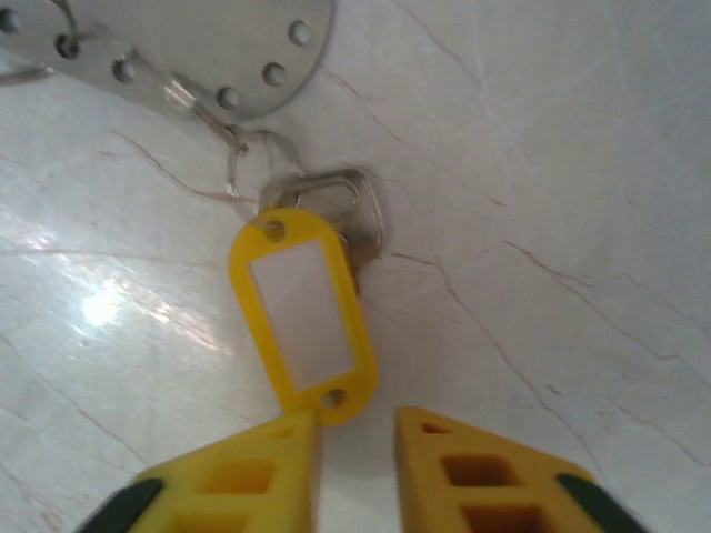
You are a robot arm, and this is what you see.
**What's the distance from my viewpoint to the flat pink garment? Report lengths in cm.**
This image doesn't seem to have a flat pink garment in it.

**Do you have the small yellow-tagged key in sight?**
Yes

